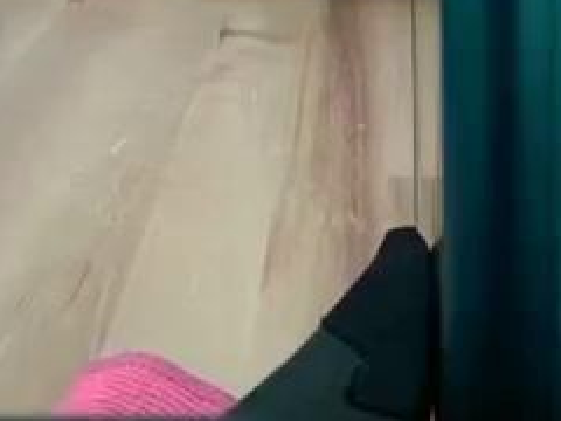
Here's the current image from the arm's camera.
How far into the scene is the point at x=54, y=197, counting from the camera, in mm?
298 mm
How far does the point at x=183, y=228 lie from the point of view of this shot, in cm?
28.6 cm
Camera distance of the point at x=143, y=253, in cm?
27.4 cm
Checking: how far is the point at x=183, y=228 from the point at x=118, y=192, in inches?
1.3 in
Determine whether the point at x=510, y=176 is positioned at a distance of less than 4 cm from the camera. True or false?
False
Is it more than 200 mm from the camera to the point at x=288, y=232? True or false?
True
